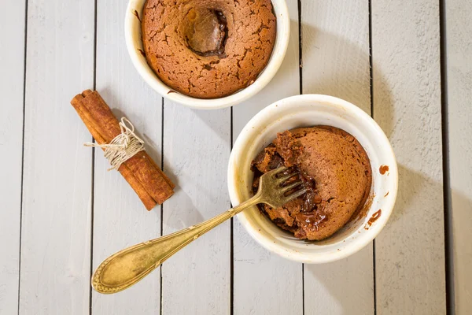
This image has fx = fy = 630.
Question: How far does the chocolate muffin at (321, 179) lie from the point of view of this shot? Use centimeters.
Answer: Roughly 35.1 cm from the viewpoint.

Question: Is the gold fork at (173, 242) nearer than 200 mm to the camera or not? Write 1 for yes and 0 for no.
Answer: 0

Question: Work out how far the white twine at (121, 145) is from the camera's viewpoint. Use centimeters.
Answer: Close to 39.6 cm.

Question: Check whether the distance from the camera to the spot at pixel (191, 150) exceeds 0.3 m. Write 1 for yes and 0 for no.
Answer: 1

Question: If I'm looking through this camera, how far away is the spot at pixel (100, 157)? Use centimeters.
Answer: Maybe 41.4 cm.

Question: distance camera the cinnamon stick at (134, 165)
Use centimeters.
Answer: Roughly 39.9 cm.

